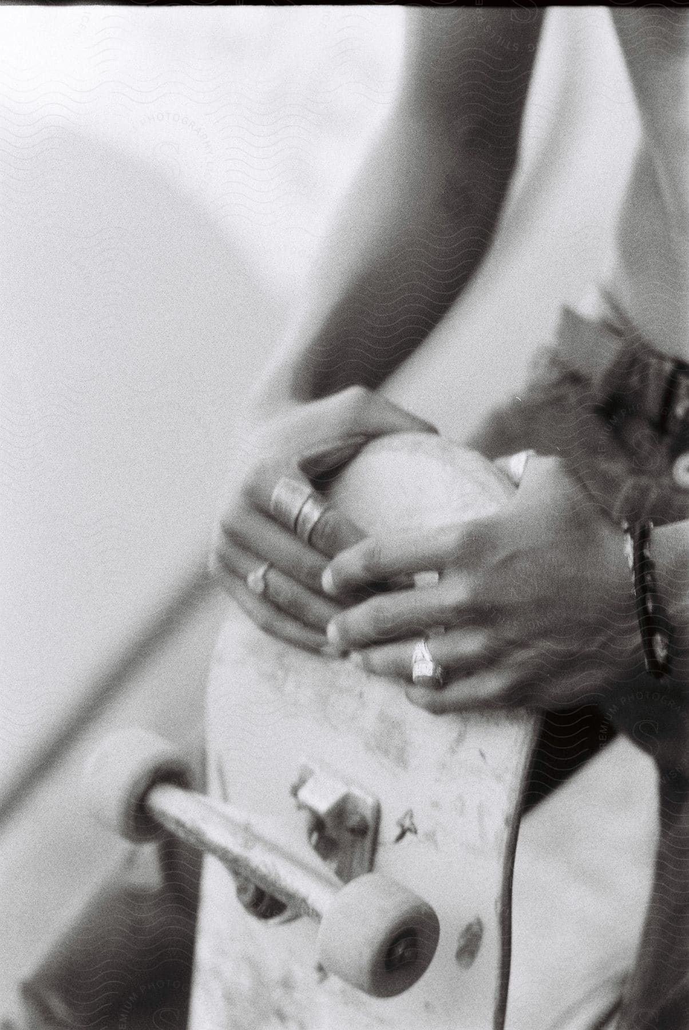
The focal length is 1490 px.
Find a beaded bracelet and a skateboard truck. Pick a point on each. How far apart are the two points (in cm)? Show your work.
Beaded bracelet: at (647, 599), depth ≈ 67.5 cm
Skateboard truck: at (344, 912), depth ≈ 65.0 cm
Difference across the image ≈ 19.3 cm
Depth difference = 67.5 - 65.0 = 2.5 cm
Straight-line distance = √(difference across the image² + depth difference²) = √(19.3² + 2.5²) = 19.5 cm
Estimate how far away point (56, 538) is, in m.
0.74
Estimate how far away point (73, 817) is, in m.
0.74
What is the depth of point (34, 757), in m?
0.74
